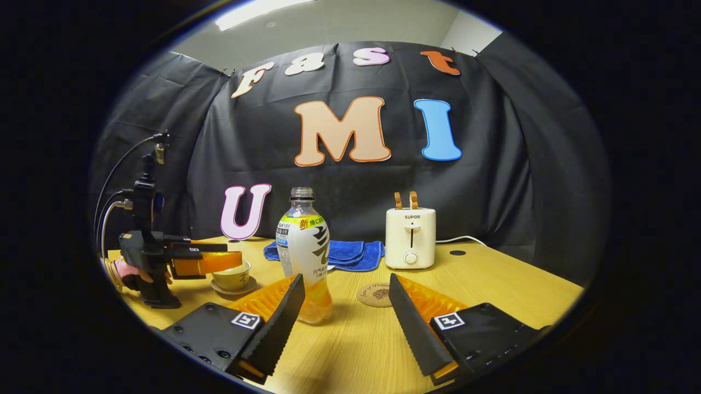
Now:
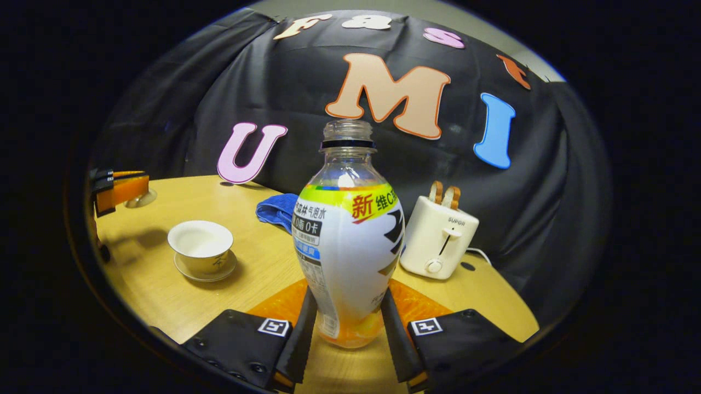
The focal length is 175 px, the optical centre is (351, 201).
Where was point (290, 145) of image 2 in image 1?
[276, 198]
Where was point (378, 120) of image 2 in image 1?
[337, 159]
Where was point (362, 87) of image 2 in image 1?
[317, 135]
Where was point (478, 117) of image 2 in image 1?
[418, 125]
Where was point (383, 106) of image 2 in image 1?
[338, 146]
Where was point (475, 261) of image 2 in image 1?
[466, 247]
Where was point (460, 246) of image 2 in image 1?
[426, 235]
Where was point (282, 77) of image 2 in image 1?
[252, 139]
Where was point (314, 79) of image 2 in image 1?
[277, 136]
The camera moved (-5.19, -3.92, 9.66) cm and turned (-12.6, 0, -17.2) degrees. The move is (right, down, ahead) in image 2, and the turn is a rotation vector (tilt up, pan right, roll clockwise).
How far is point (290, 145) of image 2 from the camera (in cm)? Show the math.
Match in image 1: (276, 198)
Lens distortion: too large to triangulate
Depth ≈ 50.6 cm
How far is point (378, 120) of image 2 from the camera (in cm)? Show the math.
Match in image 1: (337, 159)
Lens distortion: too large to triangulate
Depth ≈ 41.7 cm
